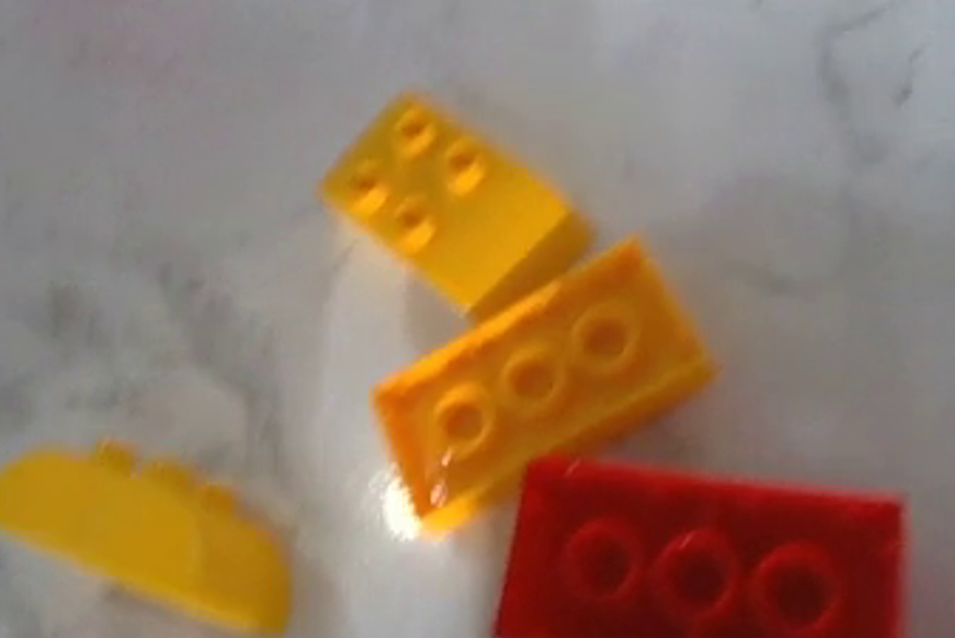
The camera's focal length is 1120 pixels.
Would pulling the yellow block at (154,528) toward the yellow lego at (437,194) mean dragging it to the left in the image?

no

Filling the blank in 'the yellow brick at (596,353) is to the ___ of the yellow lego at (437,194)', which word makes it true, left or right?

right

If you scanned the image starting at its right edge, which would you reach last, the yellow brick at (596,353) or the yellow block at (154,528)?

the yellow block

